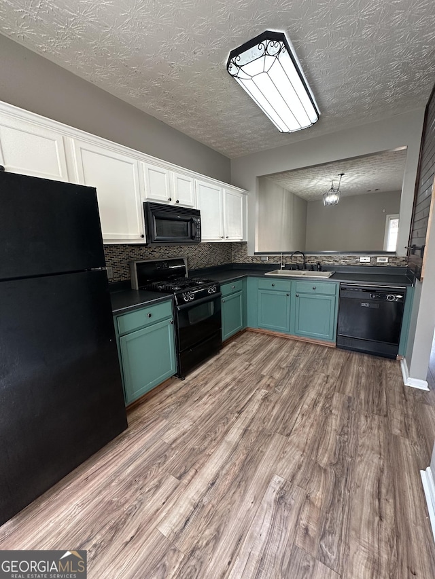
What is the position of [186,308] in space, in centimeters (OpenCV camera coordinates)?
(-31, 19, 228)

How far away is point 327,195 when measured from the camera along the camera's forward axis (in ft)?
15.5

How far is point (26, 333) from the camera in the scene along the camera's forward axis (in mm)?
1129

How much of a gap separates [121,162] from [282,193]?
4.63 metres

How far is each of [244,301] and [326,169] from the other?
2.92m

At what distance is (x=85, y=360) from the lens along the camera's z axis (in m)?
1.38

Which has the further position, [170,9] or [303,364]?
[303,364]

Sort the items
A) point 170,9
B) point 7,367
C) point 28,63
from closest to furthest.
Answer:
point 7,367, point 170,9, point 28,63

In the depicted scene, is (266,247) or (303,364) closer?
(303,364)

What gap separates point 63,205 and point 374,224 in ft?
25.0

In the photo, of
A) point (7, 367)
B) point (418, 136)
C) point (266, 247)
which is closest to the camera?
point (7, 367)

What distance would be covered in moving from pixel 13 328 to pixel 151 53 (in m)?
2.00

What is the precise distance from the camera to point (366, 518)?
44.9 inches

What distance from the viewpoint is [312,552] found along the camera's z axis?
1017mm

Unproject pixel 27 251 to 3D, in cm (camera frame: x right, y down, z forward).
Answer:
(-92, -18, 112)

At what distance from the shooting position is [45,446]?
124cm

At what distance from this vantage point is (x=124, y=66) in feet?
5.76

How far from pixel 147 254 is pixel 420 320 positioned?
8.87 feet

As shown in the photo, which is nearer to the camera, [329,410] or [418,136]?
[329,410]

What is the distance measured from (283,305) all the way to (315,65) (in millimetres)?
2396

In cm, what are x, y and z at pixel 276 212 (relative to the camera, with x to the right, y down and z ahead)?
(138, -181, 542)

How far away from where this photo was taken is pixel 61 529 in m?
1.13

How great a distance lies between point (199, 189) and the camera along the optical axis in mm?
2760
